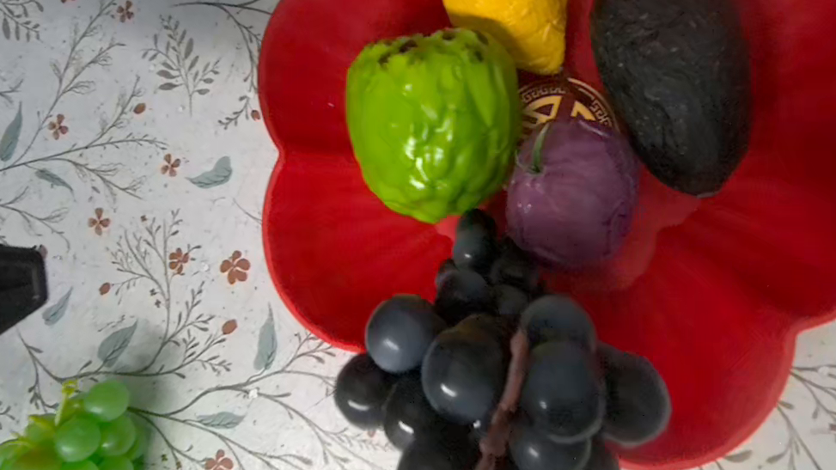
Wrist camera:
Input: Reading this image like a line of Arabic text, which would you reach first, the purple fruit at (573, 191) or the green bumpy fruit at (430, 87)?
Output: the purple fruit
Input: In the camera image, which one lacks the other on its right side: the green bumpy fruit at (430, 87) or the black avocado at (670, 47)?
Output: the black avocado
